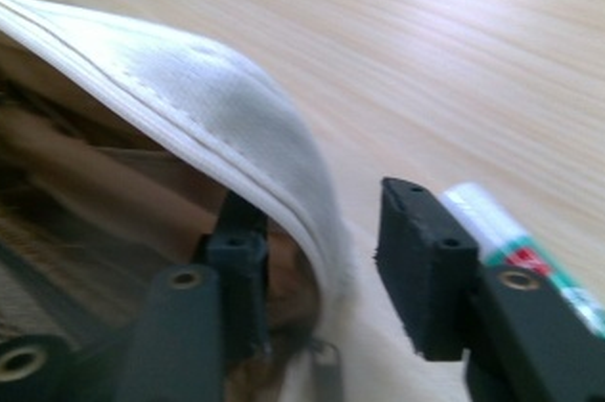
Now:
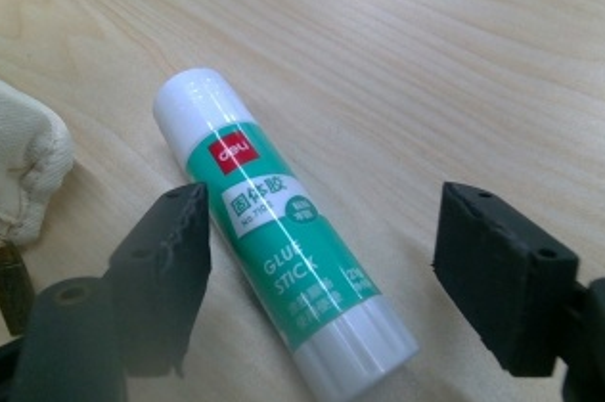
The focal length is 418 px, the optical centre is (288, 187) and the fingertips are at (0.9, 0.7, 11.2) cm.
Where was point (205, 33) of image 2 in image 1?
[422, 135]
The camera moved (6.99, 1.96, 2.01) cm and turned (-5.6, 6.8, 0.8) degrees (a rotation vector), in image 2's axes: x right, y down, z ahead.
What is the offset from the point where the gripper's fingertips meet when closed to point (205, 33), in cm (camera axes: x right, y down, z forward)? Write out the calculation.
Same point in image 1: (422, 135)
Lens distortion: small
With the camera's turn undone = (422, 135) rotated by (5.6, -6.8, -0.8) degrees = (370, 94)
Disparity in x = 370 − 205 = 165 px
Pixels from centre = 370 − 288 = 82 px
Depth = (focal length × move right − pixels from centre × move ahead) / disparity = (418 × 6.99 − 82 × 2.01) / 165 = (2921.82 − 164.82) / 165 = 2757 / 165 = 16.7 cm
Right of the camera = (x − centre x) × depth / focal length = (205 − 288) × 16.7 / 418 = -3.3 cm
Down from the camera = (y − centre y) × depth / focal length = (33 − 187) × 16.7 / 418 = -6.2 cm
Offset = (right, down, depth) − fingertips = (-3.3, -6.2, 16.7) − (0.9, 0.7, 11.2) = (-4.2, -6.9, 5.5) cm
Would the fingertips close on that exact spot? no
